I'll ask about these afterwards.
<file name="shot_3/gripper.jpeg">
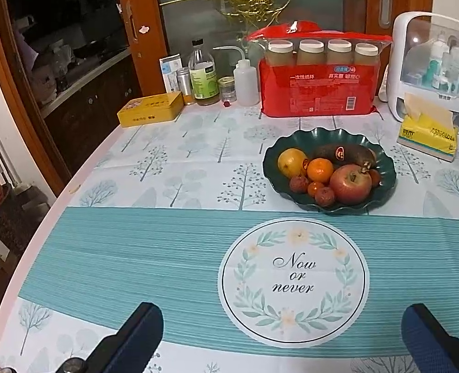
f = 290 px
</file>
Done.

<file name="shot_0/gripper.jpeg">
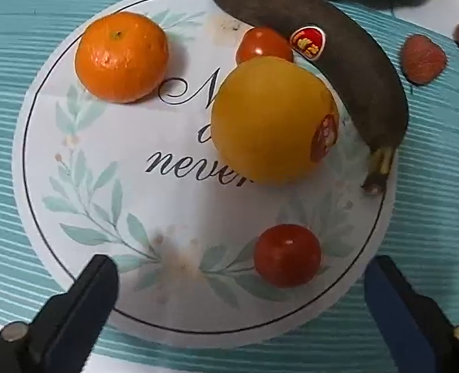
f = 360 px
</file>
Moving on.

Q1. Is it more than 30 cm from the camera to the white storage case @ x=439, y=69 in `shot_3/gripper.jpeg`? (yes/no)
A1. yes

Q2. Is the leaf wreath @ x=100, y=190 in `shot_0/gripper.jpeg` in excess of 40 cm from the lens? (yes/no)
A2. no

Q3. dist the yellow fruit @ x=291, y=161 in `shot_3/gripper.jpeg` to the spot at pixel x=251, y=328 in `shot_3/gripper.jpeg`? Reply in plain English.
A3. Approximately 27.6 cm.

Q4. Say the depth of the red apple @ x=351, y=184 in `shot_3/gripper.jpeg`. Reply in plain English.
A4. Estimated at 39.5 cm.

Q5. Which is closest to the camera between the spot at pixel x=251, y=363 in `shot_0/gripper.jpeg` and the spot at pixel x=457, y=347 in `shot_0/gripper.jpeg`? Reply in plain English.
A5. The closer one is the spot at pixel x=457, y=347 in `shot_0/gripper.jpeg`.

